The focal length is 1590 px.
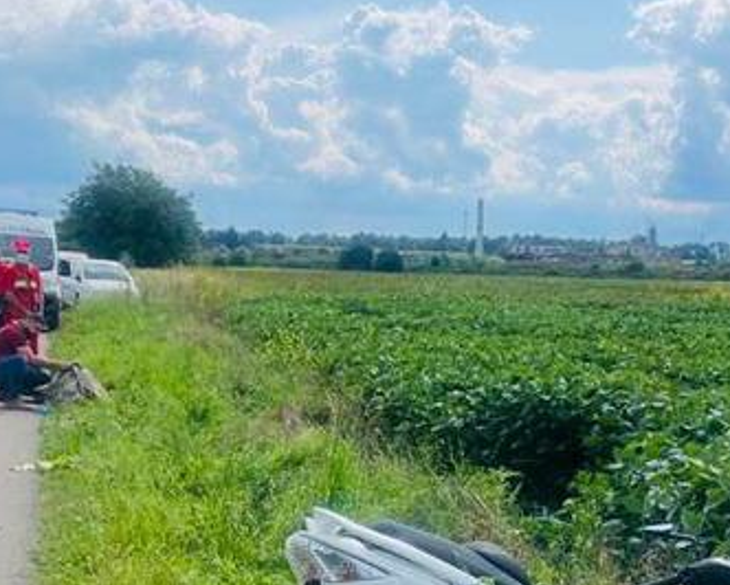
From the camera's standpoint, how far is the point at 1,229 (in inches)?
1407

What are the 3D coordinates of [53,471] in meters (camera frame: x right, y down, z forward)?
(-2.55, 1.48, 13.33)

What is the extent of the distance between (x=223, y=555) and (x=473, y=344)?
29.5 ft

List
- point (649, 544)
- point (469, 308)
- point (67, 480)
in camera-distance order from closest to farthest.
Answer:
point (649, 544) < point (67, 480) < point (469, 308)

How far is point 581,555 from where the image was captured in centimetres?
860

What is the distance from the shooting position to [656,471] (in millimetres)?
8537

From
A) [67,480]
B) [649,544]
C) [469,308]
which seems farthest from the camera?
[469,308]

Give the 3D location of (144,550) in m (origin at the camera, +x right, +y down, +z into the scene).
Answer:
(-1.24, 1.45, 9.01)

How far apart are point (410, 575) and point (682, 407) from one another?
21.4ft

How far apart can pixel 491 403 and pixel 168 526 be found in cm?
407

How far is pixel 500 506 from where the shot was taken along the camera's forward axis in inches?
420

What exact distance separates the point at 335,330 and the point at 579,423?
11.2 meters

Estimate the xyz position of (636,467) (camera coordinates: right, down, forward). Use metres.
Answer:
(1.57, 1.01, 9.12)

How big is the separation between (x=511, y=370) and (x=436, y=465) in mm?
1422

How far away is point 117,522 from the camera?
974 centimetres

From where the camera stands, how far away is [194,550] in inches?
360

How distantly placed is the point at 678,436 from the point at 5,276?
1265cm

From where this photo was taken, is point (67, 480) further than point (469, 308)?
No

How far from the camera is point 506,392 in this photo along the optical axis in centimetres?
1279

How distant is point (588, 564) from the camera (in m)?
8.45

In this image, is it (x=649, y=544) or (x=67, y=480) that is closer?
(x=649, y=544)

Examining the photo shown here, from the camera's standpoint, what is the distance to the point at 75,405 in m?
17.8
